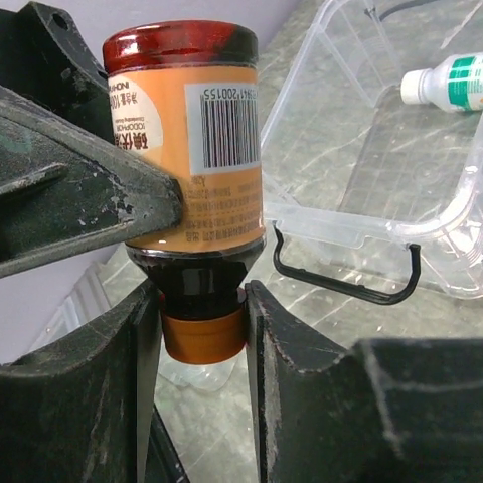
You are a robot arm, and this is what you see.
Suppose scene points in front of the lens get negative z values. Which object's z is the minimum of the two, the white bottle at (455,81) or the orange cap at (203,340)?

the white bottle

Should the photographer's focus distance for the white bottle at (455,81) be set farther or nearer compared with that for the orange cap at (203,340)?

farther

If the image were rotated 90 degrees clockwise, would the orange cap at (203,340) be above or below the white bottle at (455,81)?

above

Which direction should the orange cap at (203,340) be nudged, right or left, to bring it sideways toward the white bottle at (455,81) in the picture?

right

